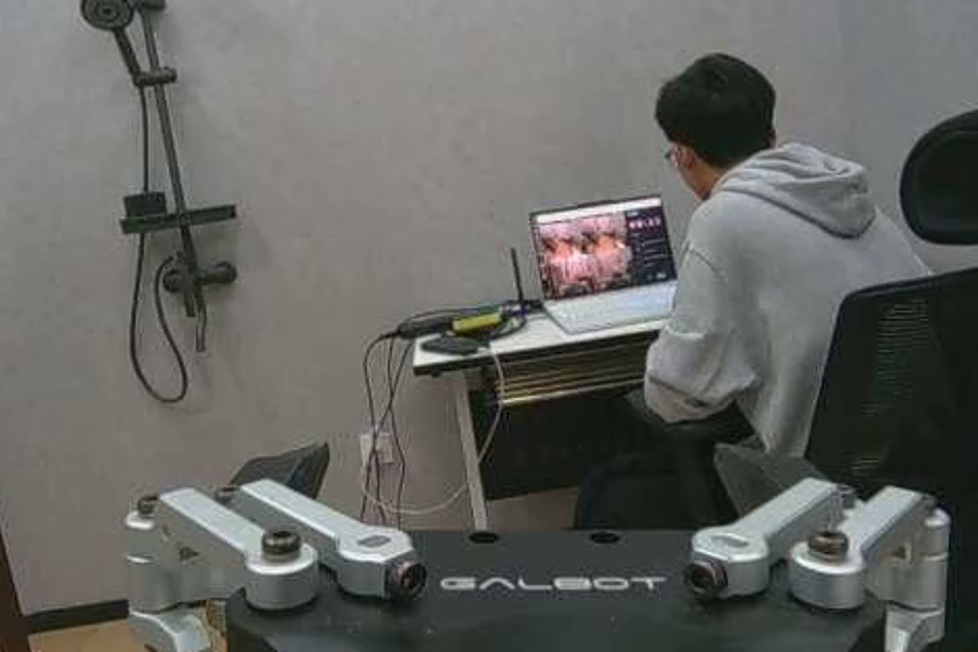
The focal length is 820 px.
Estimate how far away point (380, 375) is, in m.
2.303
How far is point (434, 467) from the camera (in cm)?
232.5
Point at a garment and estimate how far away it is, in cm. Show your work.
Location: (789, 236)
Edges: (688, 419), (861, 169)
Size in the image = sqrt((861 - 688)**2 + (419 - 169)**2) = 304 px
True size ~ 47.0 cm
Depth = focal length * true size / size in the image = 820 * 47.0 / 304 = 126.8 cm
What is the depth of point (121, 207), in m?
2.203
